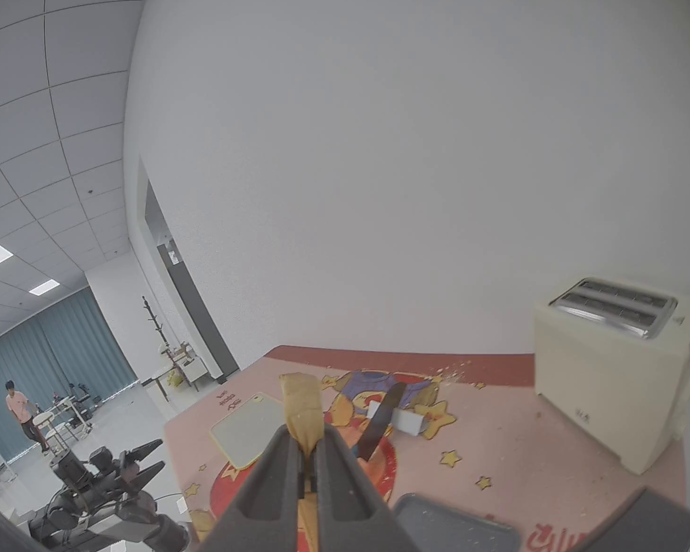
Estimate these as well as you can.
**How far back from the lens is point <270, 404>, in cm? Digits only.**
57.9

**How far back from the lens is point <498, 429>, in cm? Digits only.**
29.4

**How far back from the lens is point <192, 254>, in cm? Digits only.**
134.4

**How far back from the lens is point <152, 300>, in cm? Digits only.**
404.0

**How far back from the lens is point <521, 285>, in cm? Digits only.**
38.7

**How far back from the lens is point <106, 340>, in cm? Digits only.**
389.3

